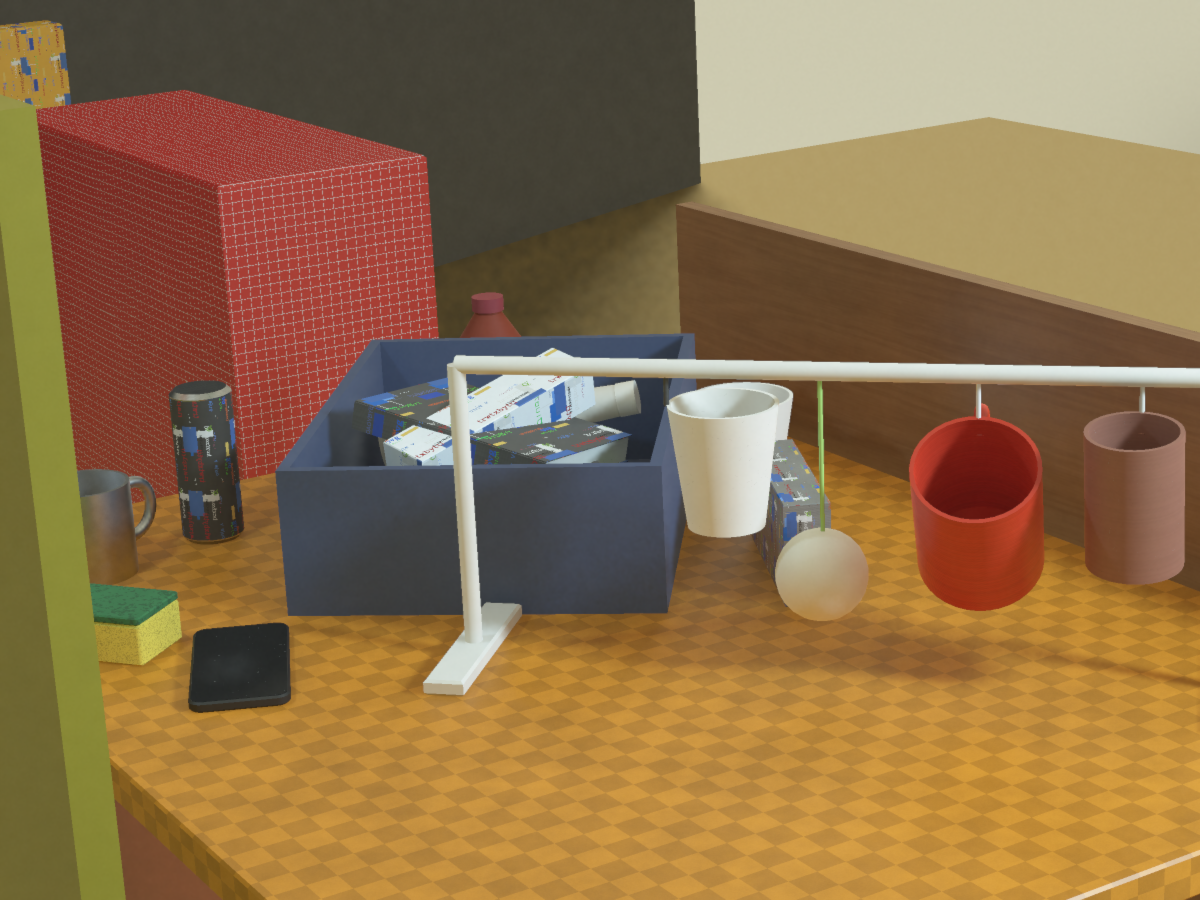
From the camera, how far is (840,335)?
2.293 metres

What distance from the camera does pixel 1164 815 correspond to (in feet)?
5.031

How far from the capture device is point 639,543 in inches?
74.54

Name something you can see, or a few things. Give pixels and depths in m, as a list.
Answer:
- cup [724,457]: 1.720 m
- ball [821,574]: 1.727 m

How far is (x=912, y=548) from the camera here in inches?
79.71

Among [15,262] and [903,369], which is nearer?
[15,262]

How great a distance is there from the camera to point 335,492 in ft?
6.252

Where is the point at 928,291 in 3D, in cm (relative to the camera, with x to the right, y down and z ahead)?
(28.9, -14.0, 216.8)

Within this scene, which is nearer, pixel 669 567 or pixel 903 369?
pixel 903 369

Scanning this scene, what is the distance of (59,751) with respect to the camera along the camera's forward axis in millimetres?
1064

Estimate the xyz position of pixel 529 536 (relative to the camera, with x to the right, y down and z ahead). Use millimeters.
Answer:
(-54, 67, 1901)

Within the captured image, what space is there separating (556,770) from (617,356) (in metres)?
0.688

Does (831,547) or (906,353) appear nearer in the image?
(831,547)

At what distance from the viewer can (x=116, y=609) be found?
1860 millimetres

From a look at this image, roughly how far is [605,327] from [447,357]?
3432 mm

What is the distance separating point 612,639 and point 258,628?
274 millimetres

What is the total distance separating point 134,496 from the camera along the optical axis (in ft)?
11.641

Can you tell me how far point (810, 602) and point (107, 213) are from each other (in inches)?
75.77
